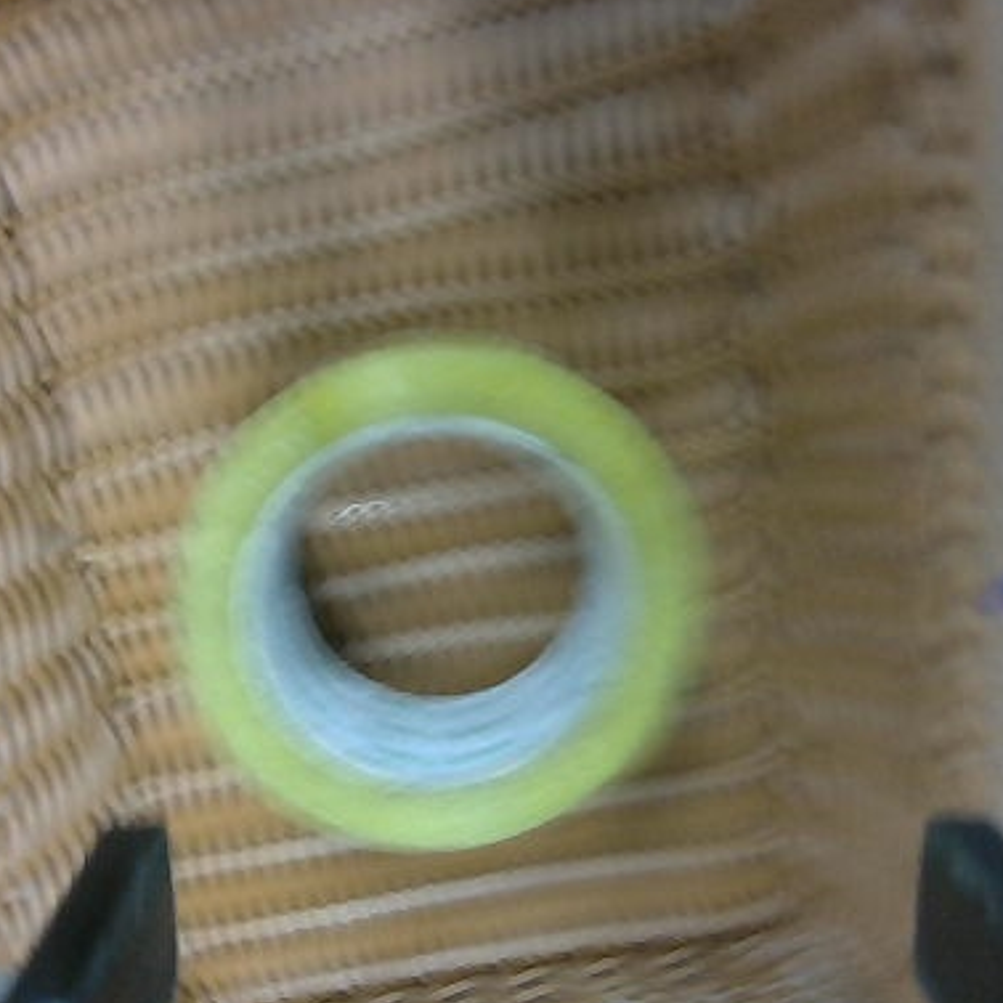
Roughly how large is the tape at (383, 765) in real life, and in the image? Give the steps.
Actual size ≈ 12.4 cm
Opposite edges: (181, 593), (704, 593)
Size in pixels = 704 - 181 = 523 px
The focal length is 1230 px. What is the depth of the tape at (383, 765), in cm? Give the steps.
Depth = focal length * actual size / size in pixels = 1230 * 12.4 / 523 = 29.2 cm
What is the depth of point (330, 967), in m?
0.355
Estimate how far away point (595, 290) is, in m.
0.319
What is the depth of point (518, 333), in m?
0.322
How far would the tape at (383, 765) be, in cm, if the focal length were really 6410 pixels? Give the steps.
Depth = focal length * actual size / size in pixels = 6410 * 12.4 / 523 = 152.0 cm
